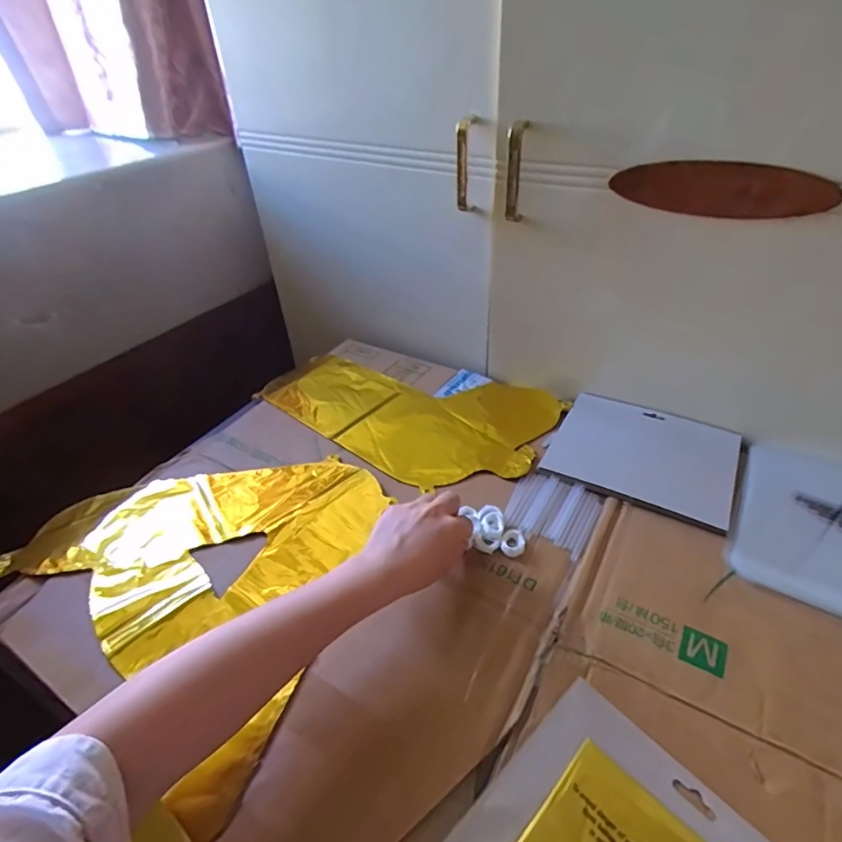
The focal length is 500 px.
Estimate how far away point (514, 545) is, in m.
0.489
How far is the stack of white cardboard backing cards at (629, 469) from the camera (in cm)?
57.4
